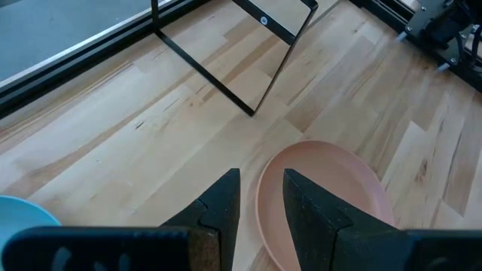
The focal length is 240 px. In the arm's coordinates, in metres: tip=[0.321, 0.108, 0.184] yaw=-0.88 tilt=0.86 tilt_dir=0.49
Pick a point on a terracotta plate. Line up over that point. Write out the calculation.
Terracotta plate: pixel (320, 160)
Where the gripper would land: (214, 232)
Error right in the picture ≈ 0.147 m
Error up in the picture ≈ 0.101 m
Picture right, in the arm's axes = (cos(yaw), sin(yaw)) = (cos(-0.88), sin(-0.88)) = (0.637, -0.771)
Picture up, in the arm's axes = (-sin(yaw), cos(yaw)) = (0.771, 0.637)
Move = error right × picture right + error up × picture up = 0.147 × (0.637, -0.771) + 0.101 × (0.771, 0.637) = (0.172, -0.049) m
Target = tip + move = (0.321, 0.108) + (0.172, -0.049) = (0.493, 0.059) m
Length of the move = √(0.172² + (-0.049)²) = 0.179 m
Already lined up (within 0.02 m)? 0.179 ≥ 0.02, so no
